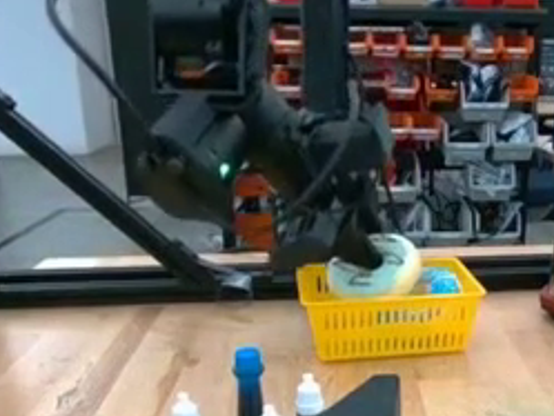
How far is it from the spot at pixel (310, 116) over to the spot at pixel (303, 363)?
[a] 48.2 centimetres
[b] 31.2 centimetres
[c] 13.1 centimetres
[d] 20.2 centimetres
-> d
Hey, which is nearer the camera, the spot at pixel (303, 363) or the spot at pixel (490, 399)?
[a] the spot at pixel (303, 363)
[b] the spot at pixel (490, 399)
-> b
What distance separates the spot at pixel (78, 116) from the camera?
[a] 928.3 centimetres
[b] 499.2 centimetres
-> b
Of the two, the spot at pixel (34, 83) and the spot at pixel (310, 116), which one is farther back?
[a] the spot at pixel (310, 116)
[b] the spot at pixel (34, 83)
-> b
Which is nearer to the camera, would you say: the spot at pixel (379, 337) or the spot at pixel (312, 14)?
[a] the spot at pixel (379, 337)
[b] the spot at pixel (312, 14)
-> a
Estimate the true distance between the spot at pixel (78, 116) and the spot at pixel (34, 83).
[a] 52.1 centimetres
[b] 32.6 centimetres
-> b
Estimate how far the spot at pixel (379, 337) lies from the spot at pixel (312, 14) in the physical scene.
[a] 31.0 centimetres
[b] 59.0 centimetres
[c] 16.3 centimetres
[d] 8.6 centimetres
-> a
